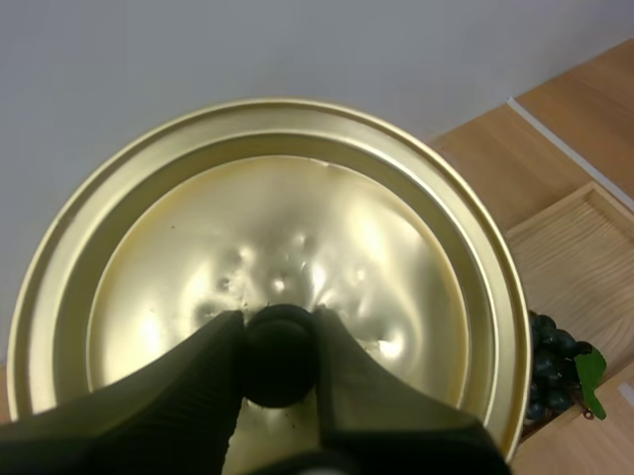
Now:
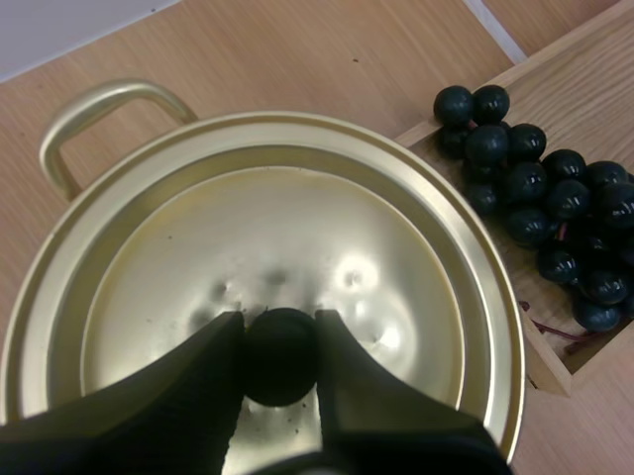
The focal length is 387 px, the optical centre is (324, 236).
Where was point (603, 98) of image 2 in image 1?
[546, 264]
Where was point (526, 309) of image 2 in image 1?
hidden
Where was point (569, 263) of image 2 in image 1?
hidden
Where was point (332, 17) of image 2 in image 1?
hidden
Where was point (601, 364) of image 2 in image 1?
[539, 444]
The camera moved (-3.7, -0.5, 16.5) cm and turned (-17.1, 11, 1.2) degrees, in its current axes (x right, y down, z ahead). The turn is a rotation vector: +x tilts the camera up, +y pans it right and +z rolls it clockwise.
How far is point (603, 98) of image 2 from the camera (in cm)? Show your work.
Same point in image 1: (546, 264)
Lens distortion: small
With the camera's turn undone = (546, 264) rotated by (17.1, -11, -1.2) degrees = (459, 145)
Disparity in x = 459 − 603 = -144 px
Pixels from centre = 459 − 324 = 135 px
Depth = (focal length × move right − pixels from centre × move ahead) / disparity = (387 × (-3.7) − 135 × 16.5) / (-144) = (-1431.9 − 2227.5) / (-144) = -3659.4 / (-144) = 25.4 cm
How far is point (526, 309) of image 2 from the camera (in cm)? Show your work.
Same point in image 1: hidden, so can't triangulate
Depth by eye ≈ 21.5 cm
